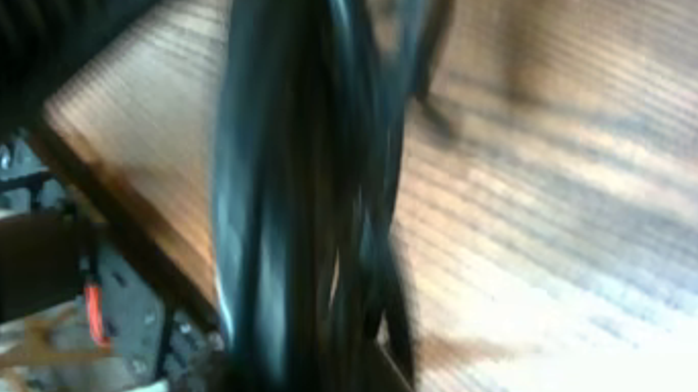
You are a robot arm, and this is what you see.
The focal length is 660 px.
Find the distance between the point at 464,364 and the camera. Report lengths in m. 0.266m, roughly.
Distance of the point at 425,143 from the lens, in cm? I'd estimate 25.5cm.
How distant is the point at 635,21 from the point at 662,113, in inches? Approximately 1.1in.
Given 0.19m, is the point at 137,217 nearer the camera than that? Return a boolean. False
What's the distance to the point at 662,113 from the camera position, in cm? The point at 662,113 sits about 19.5cm away.
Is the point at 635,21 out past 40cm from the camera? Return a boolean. False
